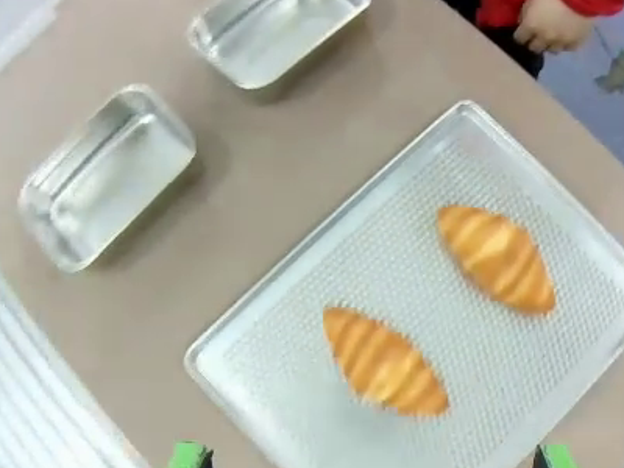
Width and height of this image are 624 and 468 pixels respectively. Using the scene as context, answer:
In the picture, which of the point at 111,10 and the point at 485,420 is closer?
the point at 485,420

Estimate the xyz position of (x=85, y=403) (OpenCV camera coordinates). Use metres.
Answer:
(-0.309, 0.218, 0.694)

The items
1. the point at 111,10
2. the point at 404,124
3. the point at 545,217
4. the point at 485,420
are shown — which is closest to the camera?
the point at 485,420

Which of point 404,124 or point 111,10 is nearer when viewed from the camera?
point 404,124

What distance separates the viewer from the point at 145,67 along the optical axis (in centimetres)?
64.2

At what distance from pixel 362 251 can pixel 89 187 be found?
0.308 metres

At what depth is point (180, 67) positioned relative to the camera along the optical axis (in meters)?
0.637

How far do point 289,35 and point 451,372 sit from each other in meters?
0.414

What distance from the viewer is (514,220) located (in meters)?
0.560

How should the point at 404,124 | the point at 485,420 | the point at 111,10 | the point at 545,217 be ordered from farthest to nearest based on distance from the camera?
the point at 111,10 → the point at 404,124 → the point at 545,217 → the point at 485,420

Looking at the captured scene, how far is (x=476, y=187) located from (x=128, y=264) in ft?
1.234

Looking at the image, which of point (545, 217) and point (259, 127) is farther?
point (259, 127)

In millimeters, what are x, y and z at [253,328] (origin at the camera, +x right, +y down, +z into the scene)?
(-59, 93, 557)

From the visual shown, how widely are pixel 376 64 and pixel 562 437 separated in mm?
448

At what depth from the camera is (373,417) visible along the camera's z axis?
0.526 meters

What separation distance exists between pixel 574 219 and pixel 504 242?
114mm

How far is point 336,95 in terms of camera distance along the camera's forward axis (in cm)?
61.0

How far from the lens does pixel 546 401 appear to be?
20.16 inches

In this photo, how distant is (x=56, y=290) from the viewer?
587mm

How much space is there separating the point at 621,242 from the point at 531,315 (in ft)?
0.446

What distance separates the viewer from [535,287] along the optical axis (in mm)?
505

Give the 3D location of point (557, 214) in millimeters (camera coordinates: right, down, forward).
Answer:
(257, -24, 557)

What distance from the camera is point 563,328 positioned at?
0.529m
